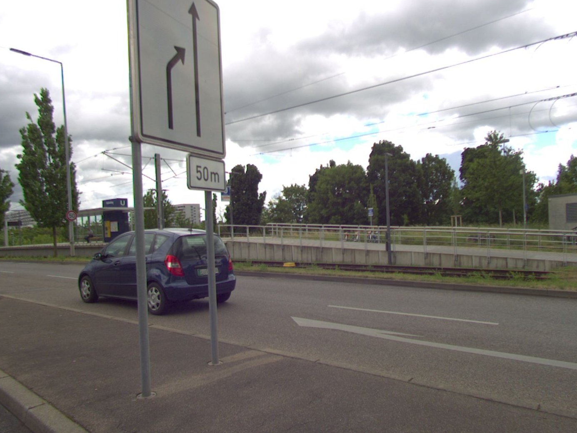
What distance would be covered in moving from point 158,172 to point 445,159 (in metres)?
32.0

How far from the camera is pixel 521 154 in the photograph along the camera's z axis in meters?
30.0

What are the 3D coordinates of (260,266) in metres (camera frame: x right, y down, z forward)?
(-0.49, 0.85, 7.21)

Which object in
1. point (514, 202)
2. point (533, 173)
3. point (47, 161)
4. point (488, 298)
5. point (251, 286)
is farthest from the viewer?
point (533, 173)

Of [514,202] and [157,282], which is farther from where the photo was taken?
[514,202]

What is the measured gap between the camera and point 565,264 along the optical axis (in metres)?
14.2

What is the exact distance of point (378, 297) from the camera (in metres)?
9.01

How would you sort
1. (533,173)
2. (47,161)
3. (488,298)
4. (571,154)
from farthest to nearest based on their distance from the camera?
(571,154), (533,173), (47,161), (488,298)

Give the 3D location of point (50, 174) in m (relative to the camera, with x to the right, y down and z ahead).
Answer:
(-14.49, -2.47, 25.24)

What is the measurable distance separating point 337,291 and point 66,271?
1323 cm

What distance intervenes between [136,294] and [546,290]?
8.37m

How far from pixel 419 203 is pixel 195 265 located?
132 feet

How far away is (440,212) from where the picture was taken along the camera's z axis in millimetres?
45415

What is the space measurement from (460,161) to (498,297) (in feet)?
129

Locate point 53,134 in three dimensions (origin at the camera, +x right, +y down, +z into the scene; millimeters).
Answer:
(-14956, -5083, 26482)

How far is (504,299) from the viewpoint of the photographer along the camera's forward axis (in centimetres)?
838

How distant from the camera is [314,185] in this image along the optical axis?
167ft

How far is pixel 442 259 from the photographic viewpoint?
16.7 m

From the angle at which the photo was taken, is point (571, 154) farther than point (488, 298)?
Yes

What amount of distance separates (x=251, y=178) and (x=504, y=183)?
3424 cm

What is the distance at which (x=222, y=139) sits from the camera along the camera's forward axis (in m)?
4.42

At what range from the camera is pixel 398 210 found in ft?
156

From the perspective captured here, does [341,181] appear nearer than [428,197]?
Yes
